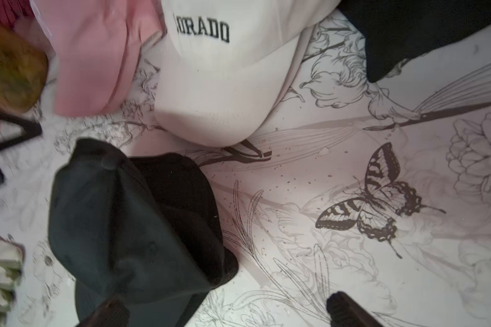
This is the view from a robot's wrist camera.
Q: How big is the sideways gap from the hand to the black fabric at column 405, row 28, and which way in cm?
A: 13.0 centimetres right
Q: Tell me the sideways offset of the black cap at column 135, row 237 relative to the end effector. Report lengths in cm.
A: 6.4 centimetres left
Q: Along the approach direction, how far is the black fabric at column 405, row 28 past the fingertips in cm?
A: ~12.6 centimetres
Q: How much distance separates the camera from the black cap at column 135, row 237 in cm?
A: ~14.9 centimetres
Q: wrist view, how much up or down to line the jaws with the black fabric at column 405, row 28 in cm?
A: 11.5 centimetres up
